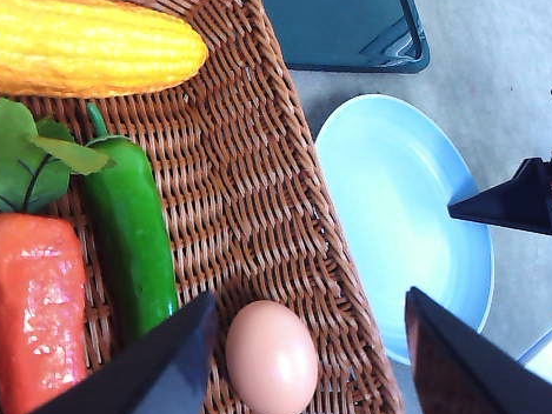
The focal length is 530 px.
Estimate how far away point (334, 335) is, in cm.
28.9
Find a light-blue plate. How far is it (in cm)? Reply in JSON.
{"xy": [394, 172], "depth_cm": 44.4}
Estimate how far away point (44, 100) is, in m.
0.26
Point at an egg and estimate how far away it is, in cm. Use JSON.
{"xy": [272, 358], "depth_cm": 25.7}
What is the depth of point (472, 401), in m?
0.09
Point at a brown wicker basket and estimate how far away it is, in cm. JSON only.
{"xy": [225, 137], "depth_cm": 31.0}
